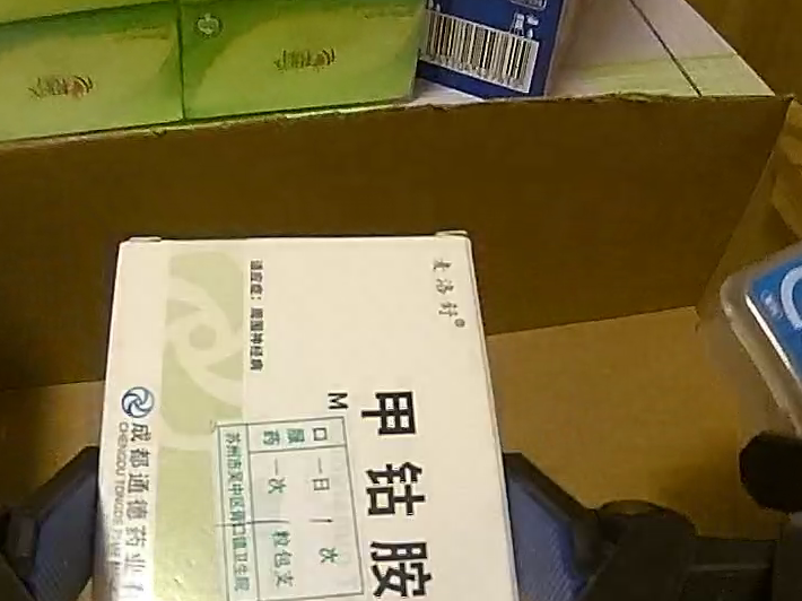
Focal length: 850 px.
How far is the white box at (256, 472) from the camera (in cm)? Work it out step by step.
Actual span: about 6.4 cm
Endpoints: (101, 468), (503, 479)
Span in pixels = sqrt((503 - 101)^2 + (479 - 468)^2) = 402 px
Depth = focal length * actual span / span in pixels = 850 * 6.4 / 402 = 13.5 cm
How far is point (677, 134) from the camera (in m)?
0.283
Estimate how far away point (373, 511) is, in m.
0.127
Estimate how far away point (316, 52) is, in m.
0.430
